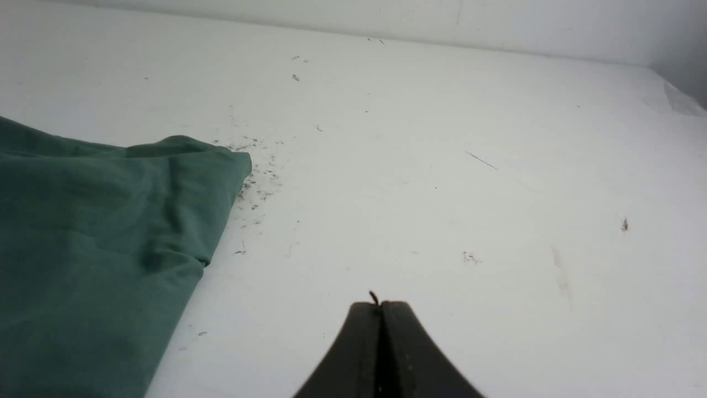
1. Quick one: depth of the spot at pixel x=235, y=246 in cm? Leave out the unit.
35.6
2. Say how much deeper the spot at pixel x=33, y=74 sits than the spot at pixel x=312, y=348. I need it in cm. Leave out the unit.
24.9
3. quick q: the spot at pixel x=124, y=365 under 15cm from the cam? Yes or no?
No.
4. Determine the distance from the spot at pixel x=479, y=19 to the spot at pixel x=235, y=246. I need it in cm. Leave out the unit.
58.4
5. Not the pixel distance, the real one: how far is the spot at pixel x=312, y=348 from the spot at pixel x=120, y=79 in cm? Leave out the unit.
41.9
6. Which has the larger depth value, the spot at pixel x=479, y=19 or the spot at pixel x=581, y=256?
spot at pixel x=479, y=19
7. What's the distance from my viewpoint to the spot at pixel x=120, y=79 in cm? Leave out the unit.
55.5
